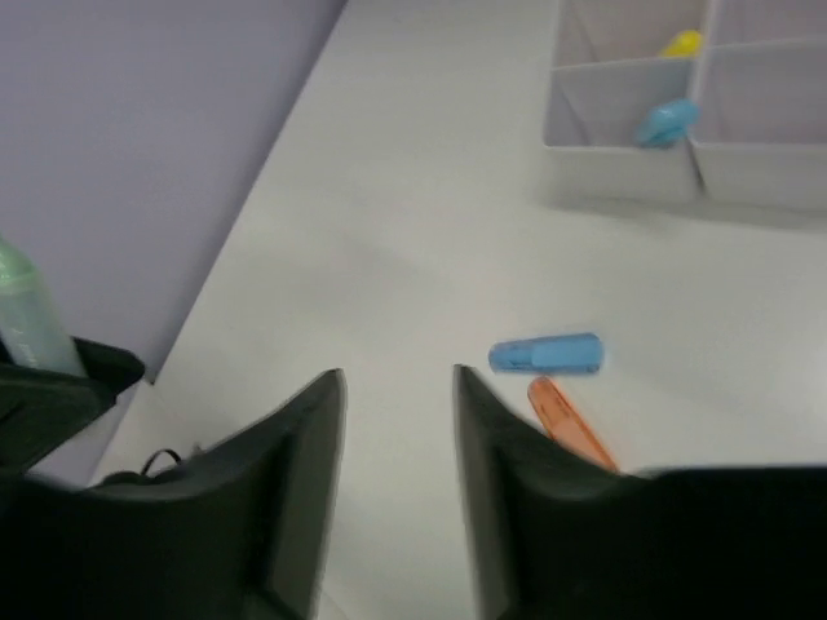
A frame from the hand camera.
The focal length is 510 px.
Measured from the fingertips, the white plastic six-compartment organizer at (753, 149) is 245 mm away.
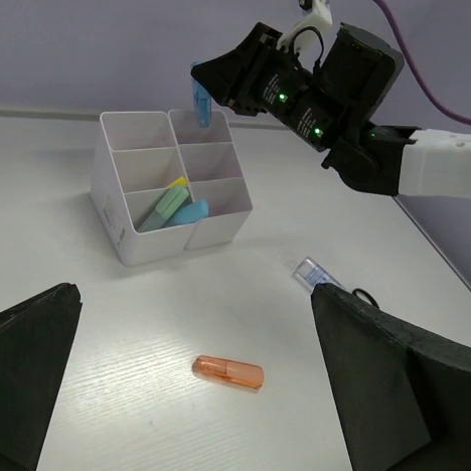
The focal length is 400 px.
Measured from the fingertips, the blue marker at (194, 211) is 352 mm away.
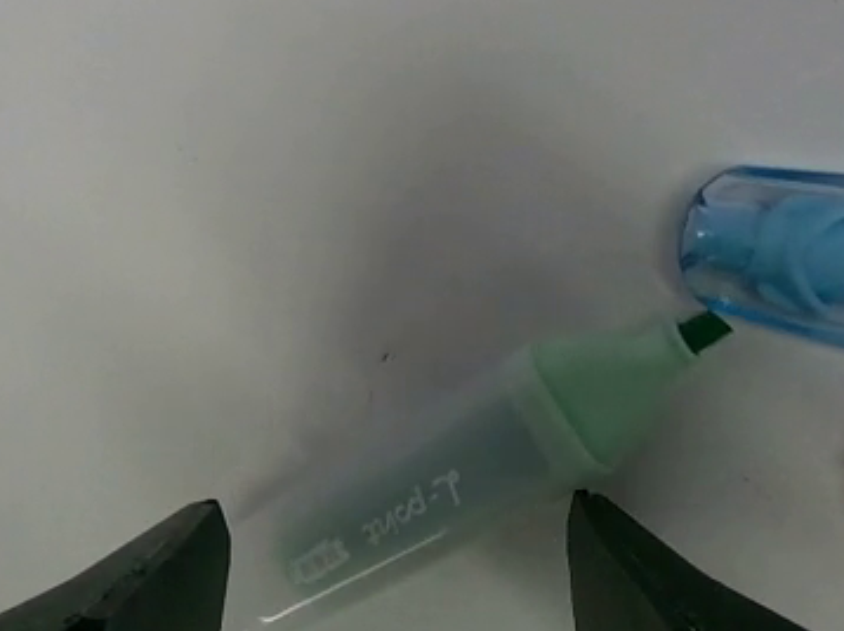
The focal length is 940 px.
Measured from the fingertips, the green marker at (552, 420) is 30 mm away.
